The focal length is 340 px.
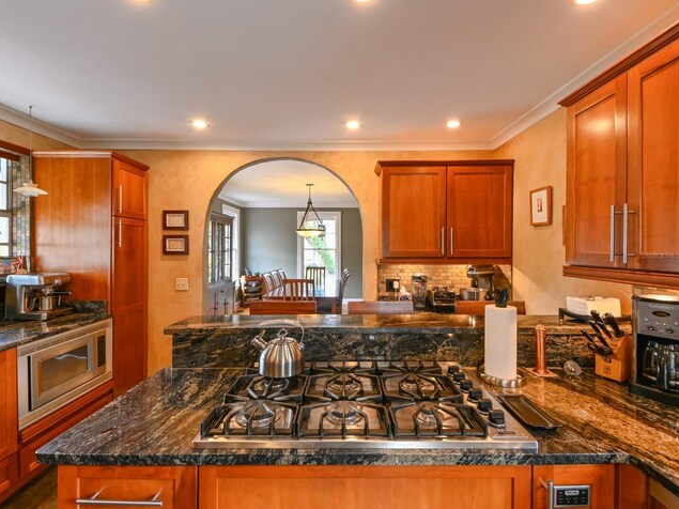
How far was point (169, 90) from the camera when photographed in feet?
7.76

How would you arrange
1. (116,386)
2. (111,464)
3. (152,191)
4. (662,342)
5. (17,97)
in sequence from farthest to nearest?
(152,191)
(116,386)
(17,97)
(662,342)
(111,464)

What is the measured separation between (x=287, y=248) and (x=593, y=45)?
288 inches

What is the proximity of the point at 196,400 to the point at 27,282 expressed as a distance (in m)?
2.23

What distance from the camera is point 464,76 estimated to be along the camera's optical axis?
216 centimetres

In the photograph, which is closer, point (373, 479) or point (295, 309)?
point (373, 479)

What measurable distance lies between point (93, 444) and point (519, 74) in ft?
8.97

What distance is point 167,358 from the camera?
3466mm

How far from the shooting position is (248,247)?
853 centimetres

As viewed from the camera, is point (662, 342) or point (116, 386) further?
point (116, 386)

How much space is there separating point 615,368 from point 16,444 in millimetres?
3168

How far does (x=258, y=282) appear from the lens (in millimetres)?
6987

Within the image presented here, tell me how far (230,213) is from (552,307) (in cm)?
673

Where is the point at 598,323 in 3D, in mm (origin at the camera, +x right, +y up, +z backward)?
(1103, -294, -1450)

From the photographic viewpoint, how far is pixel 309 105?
2610mm

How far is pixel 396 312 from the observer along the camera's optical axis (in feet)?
7.39

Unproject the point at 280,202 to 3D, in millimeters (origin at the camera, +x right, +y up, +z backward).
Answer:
(-1440, 1270, -8330)

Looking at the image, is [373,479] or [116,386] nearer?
[373,479]

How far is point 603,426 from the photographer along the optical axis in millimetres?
1038

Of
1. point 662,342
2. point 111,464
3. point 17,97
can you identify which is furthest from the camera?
point 17,97

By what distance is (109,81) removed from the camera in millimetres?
2248

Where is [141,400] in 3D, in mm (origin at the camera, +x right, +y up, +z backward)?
(-707, -521, -1217)

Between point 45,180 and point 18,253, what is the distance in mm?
656
